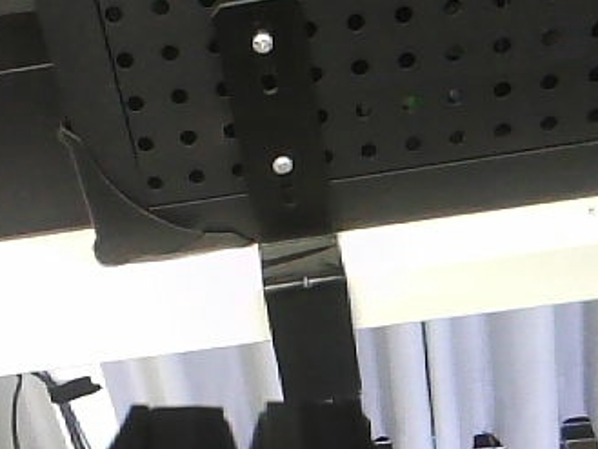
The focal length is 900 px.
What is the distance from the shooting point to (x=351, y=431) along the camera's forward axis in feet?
0.333

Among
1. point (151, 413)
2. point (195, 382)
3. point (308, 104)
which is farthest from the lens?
point (195, 382)

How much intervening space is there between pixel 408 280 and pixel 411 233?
0.021 m

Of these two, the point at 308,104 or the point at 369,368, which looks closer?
the point at 308,104

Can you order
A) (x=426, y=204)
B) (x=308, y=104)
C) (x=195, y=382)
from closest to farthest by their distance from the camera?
1. (x=308, y=104)
2. (x=426, y=204)
3. (x=195, y=382)

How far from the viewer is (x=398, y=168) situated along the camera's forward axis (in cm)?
33.4

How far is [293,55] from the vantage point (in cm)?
30.7

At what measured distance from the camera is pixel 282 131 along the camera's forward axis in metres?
0.320

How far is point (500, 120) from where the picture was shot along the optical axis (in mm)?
325

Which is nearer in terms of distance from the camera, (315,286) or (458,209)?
(315,286)

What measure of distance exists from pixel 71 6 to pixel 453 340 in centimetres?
99.1

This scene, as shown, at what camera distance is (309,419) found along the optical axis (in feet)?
0.339

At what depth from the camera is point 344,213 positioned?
342 mm

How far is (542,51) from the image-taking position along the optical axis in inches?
12.30

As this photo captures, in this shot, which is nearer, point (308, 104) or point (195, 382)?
point (308, 104)

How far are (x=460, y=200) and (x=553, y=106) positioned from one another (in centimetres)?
4.7

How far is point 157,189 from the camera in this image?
33.5cm

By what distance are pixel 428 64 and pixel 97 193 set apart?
0.130m

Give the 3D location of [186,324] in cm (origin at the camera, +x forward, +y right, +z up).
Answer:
(33.4, -4.2, -3.8)

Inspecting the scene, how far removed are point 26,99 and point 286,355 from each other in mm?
142

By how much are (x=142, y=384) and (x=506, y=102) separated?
39.27 inches

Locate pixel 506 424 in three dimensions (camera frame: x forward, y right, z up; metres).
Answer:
(1.331, 0.302, -0.293)

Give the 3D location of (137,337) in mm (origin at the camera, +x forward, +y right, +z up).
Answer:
(336, -61, -43)
